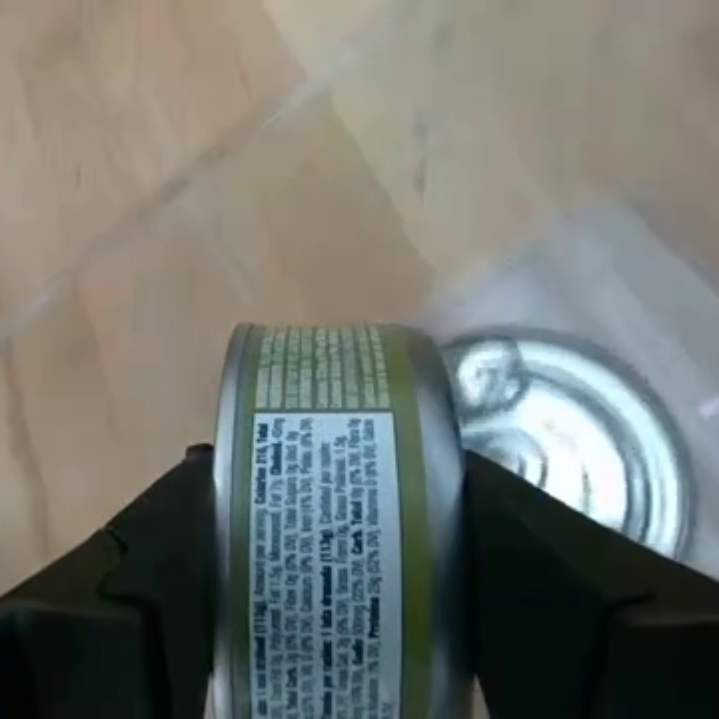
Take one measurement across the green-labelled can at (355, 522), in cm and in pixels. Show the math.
Physical size ≈ 3.0 cm
Edges: (220, 522), (456, 522)
Apparent size = 456 − 220 = 236 px
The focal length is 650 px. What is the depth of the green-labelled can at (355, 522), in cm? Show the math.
Depth = focal length × physical size ÷ apparent size = 650 × 3.0 ÷ 236 = 8.3 cm
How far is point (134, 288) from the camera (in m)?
0.287
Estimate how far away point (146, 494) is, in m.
0.084
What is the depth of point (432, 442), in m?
0.084
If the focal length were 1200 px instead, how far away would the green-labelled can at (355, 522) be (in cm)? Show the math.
Depth = focal length × physical size ÷ apparent size = 1200 × 3.0 ÷ 236 = 15.3 cm
